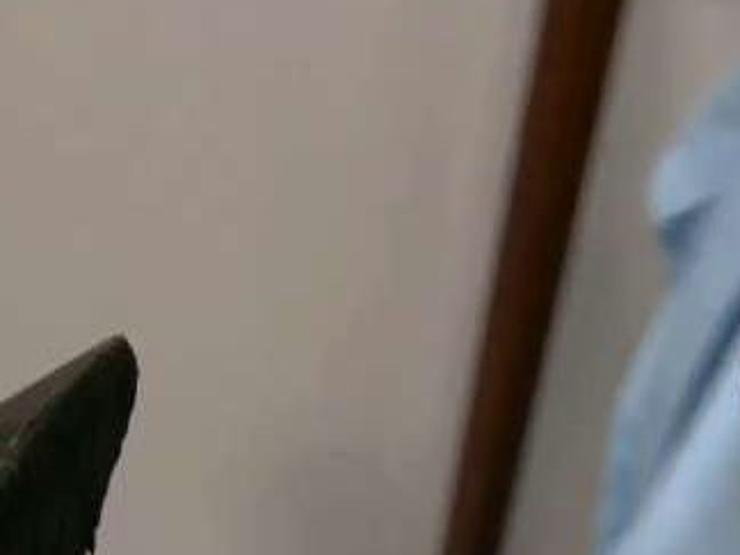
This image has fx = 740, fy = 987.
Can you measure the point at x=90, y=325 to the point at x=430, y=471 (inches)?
12.1 inches
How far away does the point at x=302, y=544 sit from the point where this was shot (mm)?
676 millimeters
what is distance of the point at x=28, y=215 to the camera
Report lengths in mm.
514 millimeters
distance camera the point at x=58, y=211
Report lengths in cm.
51.8 centimeters
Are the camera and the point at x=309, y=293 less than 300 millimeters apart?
no
